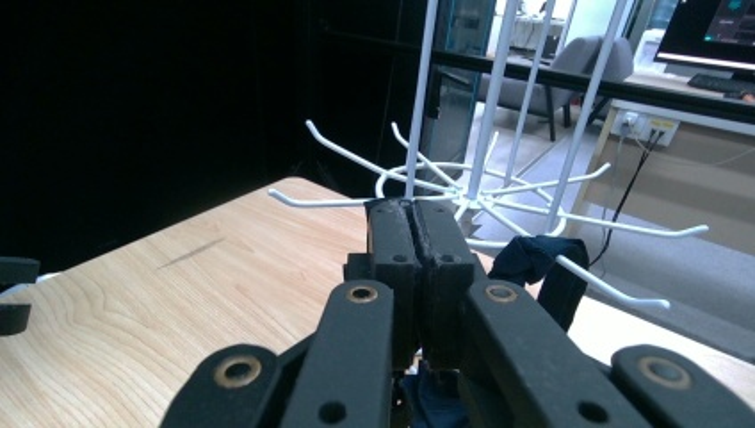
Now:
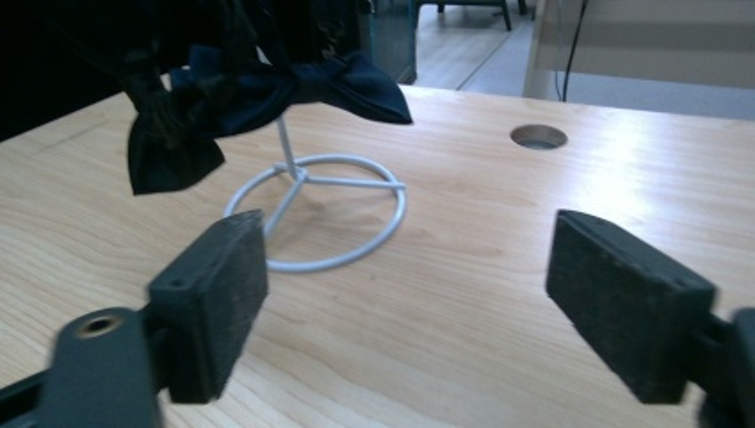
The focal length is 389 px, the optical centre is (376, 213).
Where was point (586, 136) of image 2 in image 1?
hidden
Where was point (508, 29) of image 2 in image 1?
[551, 139]
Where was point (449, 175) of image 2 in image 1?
hidden
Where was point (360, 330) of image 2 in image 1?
out of view
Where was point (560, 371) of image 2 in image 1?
out of view
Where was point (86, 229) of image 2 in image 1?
hidden
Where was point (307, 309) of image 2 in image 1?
out of view
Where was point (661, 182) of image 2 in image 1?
out of view
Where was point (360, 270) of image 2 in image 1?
out of view
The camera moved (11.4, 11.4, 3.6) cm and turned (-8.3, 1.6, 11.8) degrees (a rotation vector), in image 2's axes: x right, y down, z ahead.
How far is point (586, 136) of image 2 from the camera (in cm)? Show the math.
In image 1: hidden, so can't triangulate
Depth ≈ 34.9 cm
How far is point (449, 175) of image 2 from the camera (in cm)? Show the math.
In image 1: hidden, so can't triangulate
Depth ≈ 31.3 cm
